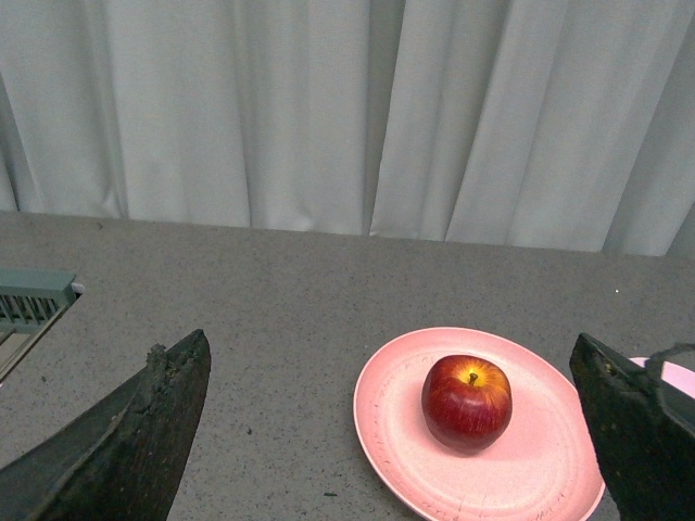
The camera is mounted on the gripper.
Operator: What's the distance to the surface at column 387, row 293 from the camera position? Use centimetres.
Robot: 59.9 cm, roughly.
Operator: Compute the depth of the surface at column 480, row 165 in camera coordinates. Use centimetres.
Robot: The surface at column 480, row 165 sits about 64.3 cm away.
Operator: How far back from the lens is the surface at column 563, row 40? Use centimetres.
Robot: It's about 56.5 cm away.
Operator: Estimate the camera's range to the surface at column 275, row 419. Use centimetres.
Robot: Around 41.7 cm.
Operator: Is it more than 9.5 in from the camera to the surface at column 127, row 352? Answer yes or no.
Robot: Yes
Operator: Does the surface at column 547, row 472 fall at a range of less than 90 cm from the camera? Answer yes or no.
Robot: Yes
